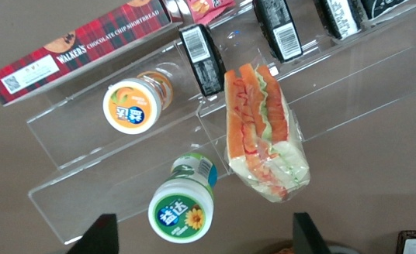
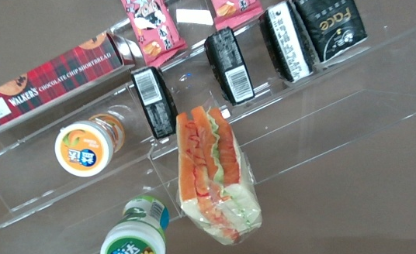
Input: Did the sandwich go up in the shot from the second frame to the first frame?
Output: yes
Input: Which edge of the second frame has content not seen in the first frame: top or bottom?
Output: top
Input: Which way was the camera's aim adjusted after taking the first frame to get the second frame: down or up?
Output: up
